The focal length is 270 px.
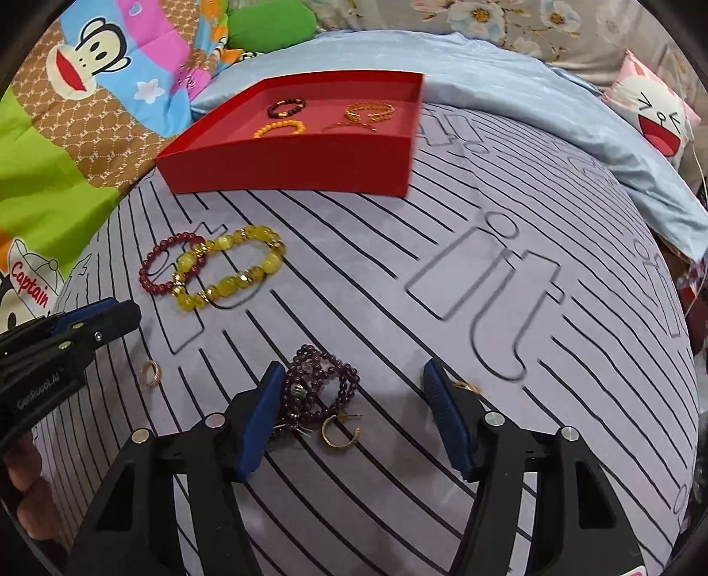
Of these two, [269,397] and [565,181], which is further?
[565,181]

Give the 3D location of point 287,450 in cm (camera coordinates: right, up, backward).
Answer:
(-3.1, -6.9, -10.9)

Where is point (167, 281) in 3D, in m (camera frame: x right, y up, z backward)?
(-0.136, 0.012, -0.166)

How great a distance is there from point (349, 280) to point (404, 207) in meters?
0.070

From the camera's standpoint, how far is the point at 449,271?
151 millimetres

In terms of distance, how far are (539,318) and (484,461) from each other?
4.07 inches

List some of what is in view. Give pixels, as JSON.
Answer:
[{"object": "gold hoop earring", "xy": [339, 432]}, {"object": "bunched-up purple bead strand", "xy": [323, 386]}, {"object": "small gold ring", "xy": [151, 373]}]

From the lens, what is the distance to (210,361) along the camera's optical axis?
5.25 inches

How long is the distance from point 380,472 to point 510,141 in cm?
33.3

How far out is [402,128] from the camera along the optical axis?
9.91 inches

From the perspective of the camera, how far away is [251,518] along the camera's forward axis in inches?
3.54

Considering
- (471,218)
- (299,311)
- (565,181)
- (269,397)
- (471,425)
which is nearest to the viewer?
(471,425)

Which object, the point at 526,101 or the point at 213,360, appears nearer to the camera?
the point at 213,360

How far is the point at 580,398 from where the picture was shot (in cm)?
10.4

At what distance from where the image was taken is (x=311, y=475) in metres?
0.102

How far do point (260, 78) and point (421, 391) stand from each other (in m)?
0.505

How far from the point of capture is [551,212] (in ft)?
0.575

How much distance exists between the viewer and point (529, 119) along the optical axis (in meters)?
0.266
